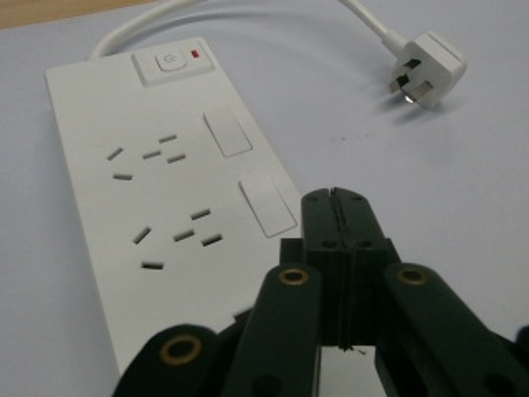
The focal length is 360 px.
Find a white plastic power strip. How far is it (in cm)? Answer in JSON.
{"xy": [187, 194], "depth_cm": 14.9}
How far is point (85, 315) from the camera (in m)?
0.143
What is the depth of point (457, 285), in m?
0.164
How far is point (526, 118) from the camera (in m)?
0.232
